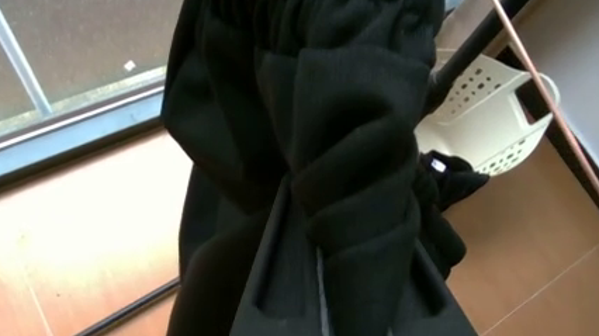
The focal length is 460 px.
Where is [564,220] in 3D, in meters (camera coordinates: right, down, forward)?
(0.908, 0.179, 1.550)

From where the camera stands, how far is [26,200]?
1.178m

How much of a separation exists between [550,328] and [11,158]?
159.7 cm

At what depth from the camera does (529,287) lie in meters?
1.402

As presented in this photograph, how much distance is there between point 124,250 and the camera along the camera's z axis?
1177mm

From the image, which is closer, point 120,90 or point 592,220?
point 120,90

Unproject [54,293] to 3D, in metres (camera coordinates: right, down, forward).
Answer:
(-0.604, 0.308, 1.096)

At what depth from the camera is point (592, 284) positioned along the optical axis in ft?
4.788

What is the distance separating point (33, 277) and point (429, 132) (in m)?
1.223

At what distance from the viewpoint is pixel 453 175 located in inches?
42.71

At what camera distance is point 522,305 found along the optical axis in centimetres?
137.0

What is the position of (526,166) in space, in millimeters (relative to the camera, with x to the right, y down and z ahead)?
(807, -4, 1626)

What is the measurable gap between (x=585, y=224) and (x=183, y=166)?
136.3cm

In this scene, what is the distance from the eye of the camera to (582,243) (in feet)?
4.996

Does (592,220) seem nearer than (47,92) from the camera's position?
No

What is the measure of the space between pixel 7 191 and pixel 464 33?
1381mm

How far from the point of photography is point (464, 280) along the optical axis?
53.70 inches

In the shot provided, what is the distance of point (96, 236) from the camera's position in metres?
1.178

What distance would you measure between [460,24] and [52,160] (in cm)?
124.4

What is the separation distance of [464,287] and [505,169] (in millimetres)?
383

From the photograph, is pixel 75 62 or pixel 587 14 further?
pixel 587 14
